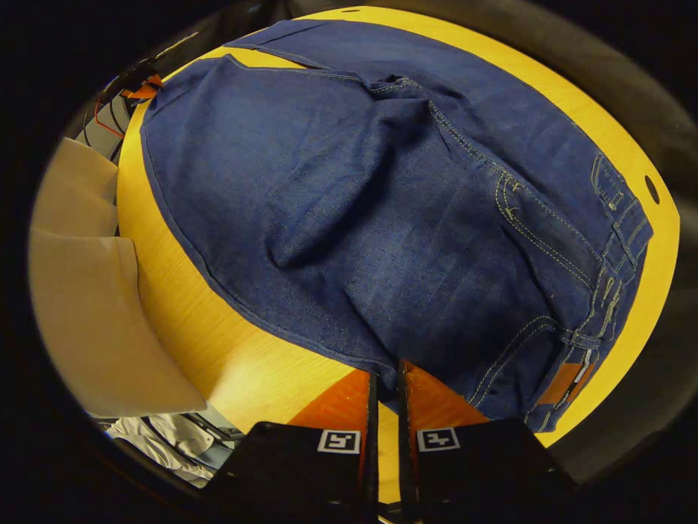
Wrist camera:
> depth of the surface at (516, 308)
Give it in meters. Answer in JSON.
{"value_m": 0.115}
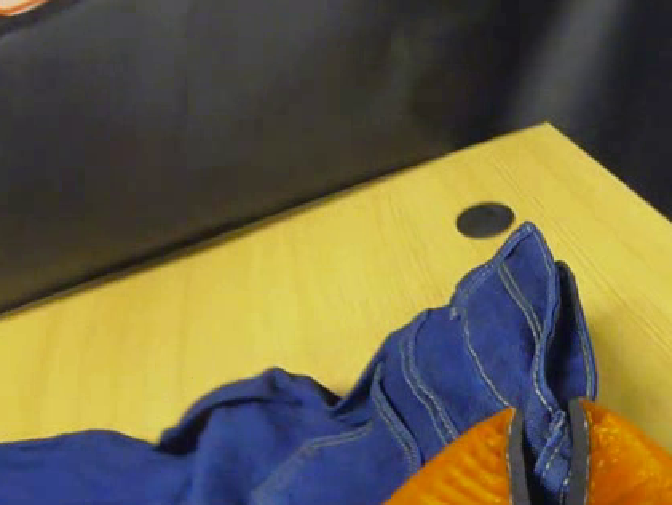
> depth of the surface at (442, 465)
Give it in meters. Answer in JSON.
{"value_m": 0.111}
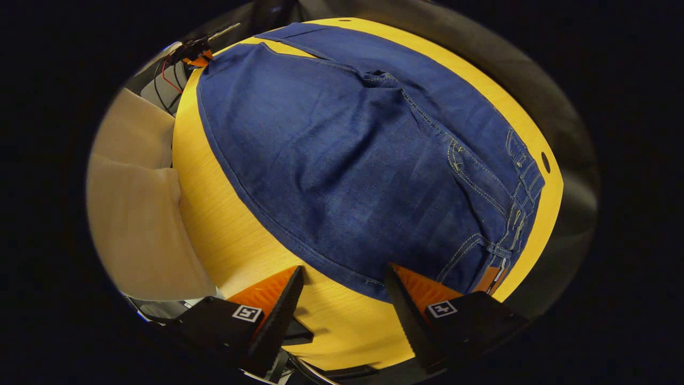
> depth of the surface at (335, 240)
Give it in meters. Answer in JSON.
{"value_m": 0.132}
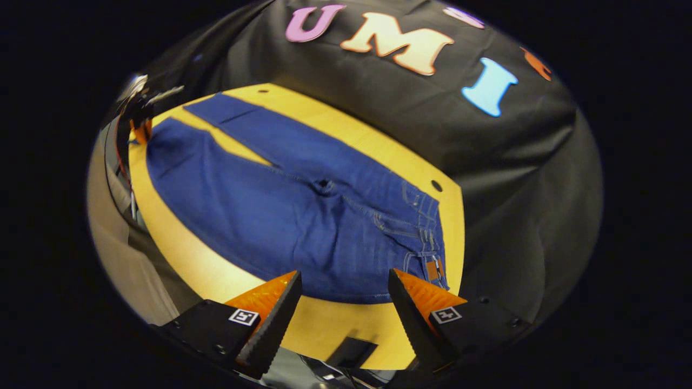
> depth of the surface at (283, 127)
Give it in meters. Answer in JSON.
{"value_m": 0.404}
